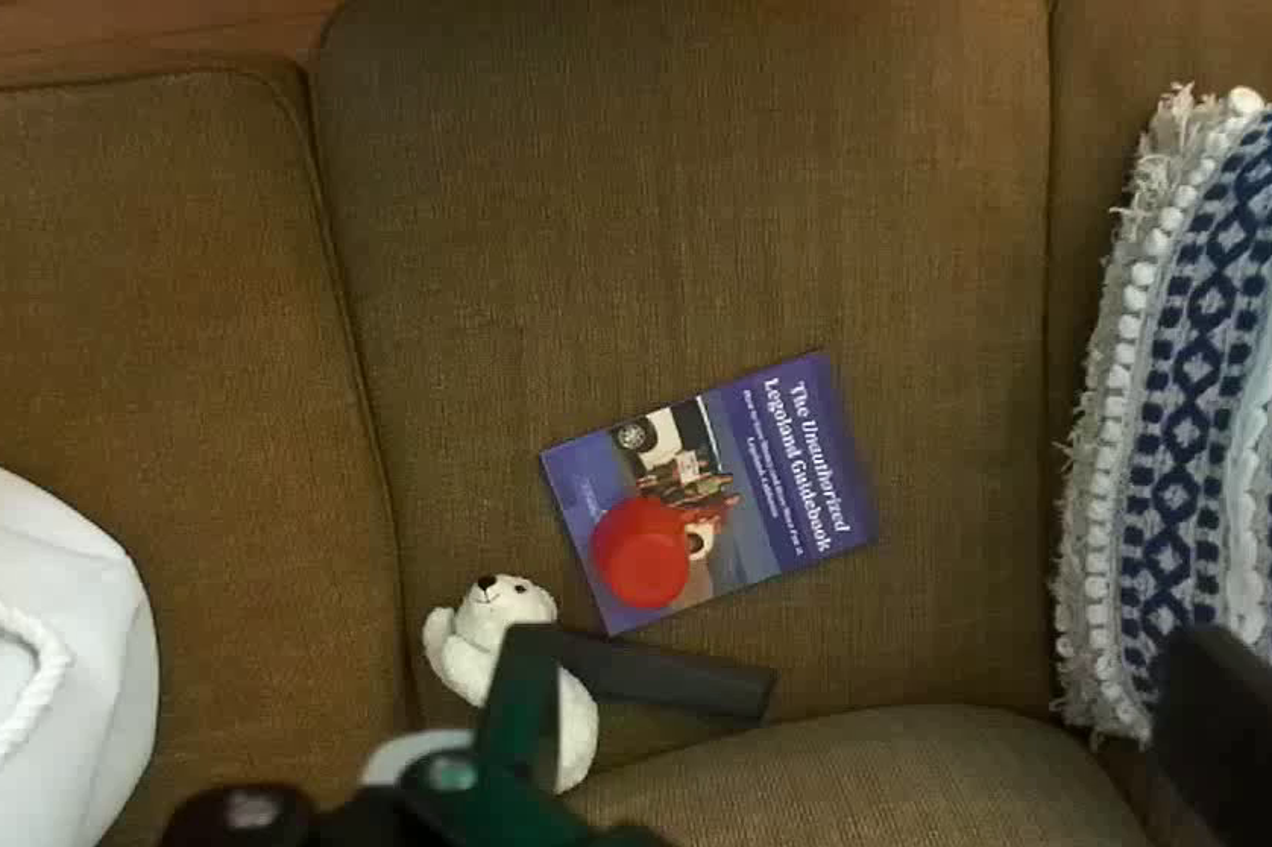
Q1. I'd like the real length of the book, please. [m] A rough figure will do. Leave out the unit.
A1. 0.23

Q2. How far does the camera sit from the red cup in m? A rough figure will do. Leave out the unit.
A2. 0.82

Q3. How far back from the lens is the book in m? A rough figure will do. Leave out the unit.
A3. 0.86

Q4. Determine the distance from the plush toy at 504,601 to the book at 714,498. [m] A rough figure will do. Leave out the unit.
A4. 0.18

Q5. I'm about to grab the book. How wide is it in m? A rough figure will do. Leave out the unit.
A5. 0.15

Q6. For this image, determine the depth of the plush toy. [m] A rough figure will do. Leave out the unit.
A6. 0.81

